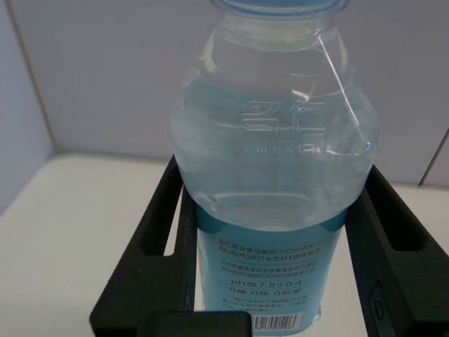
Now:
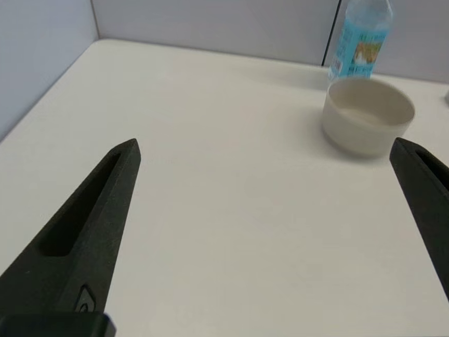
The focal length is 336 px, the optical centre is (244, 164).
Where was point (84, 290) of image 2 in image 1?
on the gripper
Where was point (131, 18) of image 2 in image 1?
[105, 128]
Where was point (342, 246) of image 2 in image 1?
out of view
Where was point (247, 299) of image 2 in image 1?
out of view
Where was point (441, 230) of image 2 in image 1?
on the gripper
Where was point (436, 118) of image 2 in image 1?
out of view
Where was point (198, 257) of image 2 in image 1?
out of view
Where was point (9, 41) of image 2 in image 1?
out of view
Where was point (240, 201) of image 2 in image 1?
out of view
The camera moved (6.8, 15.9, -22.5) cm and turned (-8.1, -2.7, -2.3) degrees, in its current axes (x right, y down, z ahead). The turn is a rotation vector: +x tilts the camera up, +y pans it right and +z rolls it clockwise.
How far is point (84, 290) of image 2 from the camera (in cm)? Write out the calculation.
Match in image 1: it moves with the camera, so can't triangulate
Depth: about 7.3 cm
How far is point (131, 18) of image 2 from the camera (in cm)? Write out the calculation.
Match in image 1: (105, 128)
Lens distortion: small
Without the rotation = (105, 128) rotated by (8.1, 2.7, 2.3) degrees = (122, 75)
Parallax in y = 75 - 18 = 57 px
Pixels from centre = 75 - 164 = -89 px
Depth = (focal length * move down - pixels from centre * move ahead) / parallax = (336 * 15.9 - (-89) * (-22.5)) / 57 = (5342.4 - 2002.5) / 57 = 3339.9 / 57 = 58.6 cm
